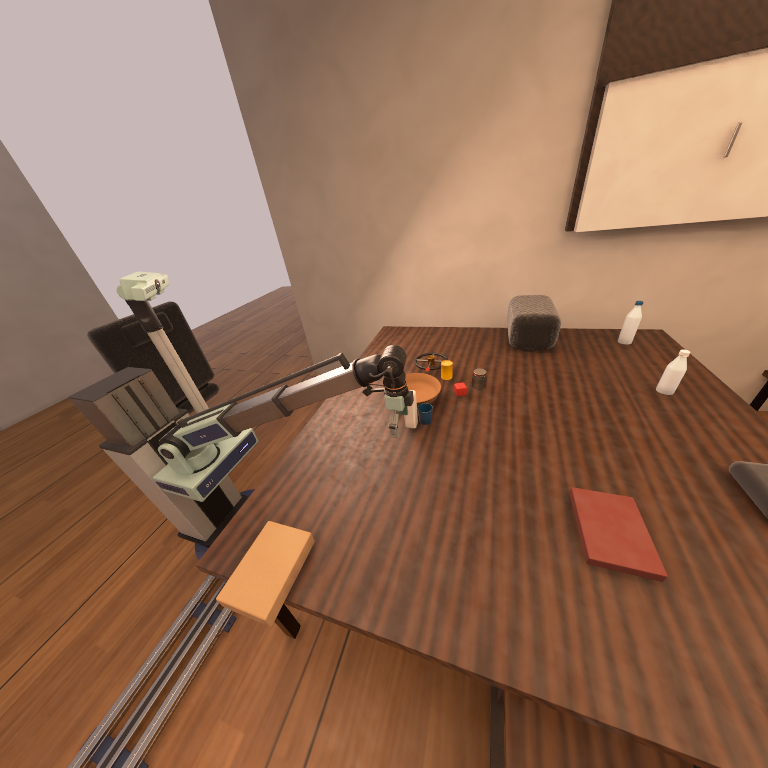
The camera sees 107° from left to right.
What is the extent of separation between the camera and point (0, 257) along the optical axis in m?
2.966

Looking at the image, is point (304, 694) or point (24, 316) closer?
point (304, 694)

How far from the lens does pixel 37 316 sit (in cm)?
324.3

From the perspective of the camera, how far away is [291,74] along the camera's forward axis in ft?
5.972

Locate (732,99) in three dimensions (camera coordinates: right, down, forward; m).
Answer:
(1.600, -1.306, 1.291)

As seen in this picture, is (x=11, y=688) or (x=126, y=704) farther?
(x=11, y=688)

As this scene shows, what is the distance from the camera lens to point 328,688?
1127 millimetres

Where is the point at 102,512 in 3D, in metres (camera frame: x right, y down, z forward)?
(-1.987, 0.907, 1.985)

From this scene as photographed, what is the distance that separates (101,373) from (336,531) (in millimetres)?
4767

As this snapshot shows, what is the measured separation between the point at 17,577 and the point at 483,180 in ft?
12.260

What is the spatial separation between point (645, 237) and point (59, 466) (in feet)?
15.687

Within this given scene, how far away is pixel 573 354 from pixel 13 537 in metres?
3.783

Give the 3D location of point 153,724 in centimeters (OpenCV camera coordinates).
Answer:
(-88.0, 130.0, 107.3)

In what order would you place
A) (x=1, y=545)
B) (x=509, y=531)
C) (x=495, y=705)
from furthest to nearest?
(x=1, y=545) > (x=495, y=705) > (x=509, y=531)

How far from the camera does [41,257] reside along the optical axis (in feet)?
10.620

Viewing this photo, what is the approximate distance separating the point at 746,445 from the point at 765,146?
149.6 centimetres

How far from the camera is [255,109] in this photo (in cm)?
198.8

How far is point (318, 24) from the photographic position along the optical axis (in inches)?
65.19

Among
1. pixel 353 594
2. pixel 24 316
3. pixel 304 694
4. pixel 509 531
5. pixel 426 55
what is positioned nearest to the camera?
pixel 353 594

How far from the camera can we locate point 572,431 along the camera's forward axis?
1117 mm

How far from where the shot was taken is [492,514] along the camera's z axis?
0.874 m

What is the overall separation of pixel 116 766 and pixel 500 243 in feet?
10.243
